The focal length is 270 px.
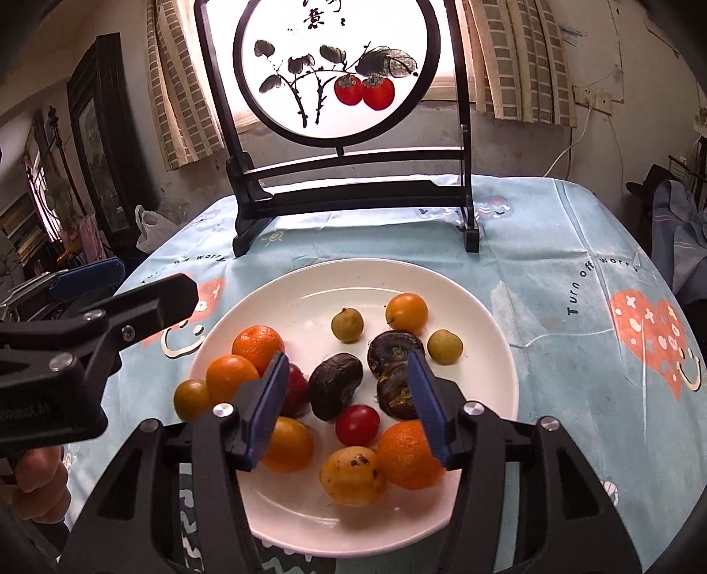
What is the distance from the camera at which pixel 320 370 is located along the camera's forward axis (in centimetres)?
17.6

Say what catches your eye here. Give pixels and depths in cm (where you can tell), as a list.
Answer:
- round persimmon painting (336, 66): 25.7 cm
- white plate (486, 309)
- red tomato (357, 425): 15.3 cm

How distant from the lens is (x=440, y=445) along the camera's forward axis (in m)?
0.069

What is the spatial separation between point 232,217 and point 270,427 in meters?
0.538

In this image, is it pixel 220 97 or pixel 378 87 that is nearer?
pixel 378 87

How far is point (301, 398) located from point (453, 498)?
0.120m

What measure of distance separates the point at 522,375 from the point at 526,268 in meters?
0.139

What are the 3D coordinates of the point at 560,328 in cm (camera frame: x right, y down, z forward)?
(19.0, 3.6, 19.0)

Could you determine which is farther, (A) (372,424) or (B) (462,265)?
(B) (462,265)

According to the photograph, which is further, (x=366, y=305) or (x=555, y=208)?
(x=555, y=208)

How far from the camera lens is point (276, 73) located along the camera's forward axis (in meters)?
0.287

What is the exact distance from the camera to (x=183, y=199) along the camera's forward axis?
123.0cm

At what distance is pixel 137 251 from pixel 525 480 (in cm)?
178.9

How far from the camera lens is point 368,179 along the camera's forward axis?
0.399 metres

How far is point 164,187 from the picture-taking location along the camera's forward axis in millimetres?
1208

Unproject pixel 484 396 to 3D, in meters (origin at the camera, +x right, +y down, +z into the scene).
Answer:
(0.096, 0.077, 0.165)

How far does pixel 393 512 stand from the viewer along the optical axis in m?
0.120

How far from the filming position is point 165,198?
125.4 centimetres
